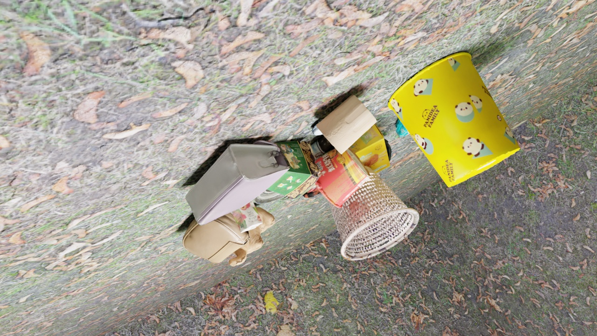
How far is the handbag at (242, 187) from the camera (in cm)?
91.9
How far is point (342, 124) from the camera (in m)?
0.893
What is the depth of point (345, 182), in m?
1.004
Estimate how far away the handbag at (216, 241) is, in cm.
120.2
